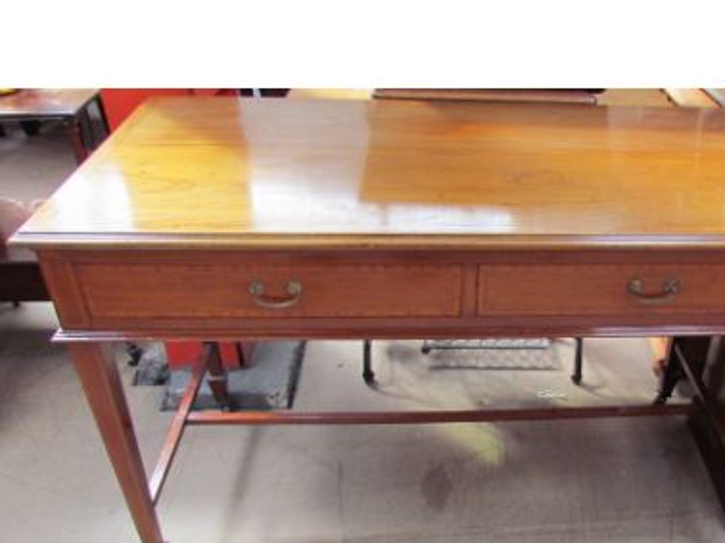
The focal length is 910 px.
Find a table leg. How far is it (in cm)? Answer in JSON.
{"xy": [123, 453], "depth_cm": 148.2}
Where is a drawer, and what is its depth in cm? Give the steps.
Location: (265, 290)
Edges: (81, 290), (461, 290)
Size in pixels = 461 − 81 = 380 px
Actual size ≈ 54.6 cm
Depth = focal length × actual size ÷ size in pixels = 910 × 54.6 ÷ 380 = 130.8 cm
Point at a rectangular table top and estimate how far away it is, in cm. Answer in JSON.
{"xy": [438, 183], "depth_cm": 139.2}
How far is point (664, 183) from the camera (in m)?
1.42
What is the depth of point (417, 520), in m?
1.85
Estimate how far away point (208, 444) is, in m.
2.03
